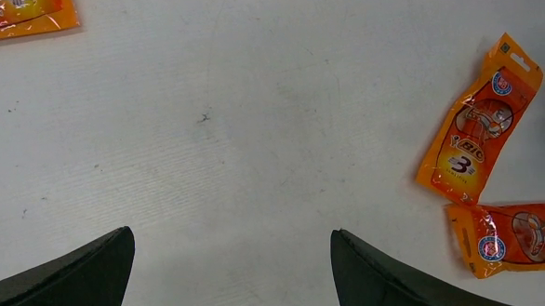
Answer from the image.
- To get my fingers lined up with the orange packet at 482,119, which way and how far do I move sideways?
A) right 9.7 inches B) left 9.7 inches
- A
- how far till the fingertips are even with the orange packet at 482,119
A) 6.0 inches B) 8.5 inches C) 12.1 inches
- B
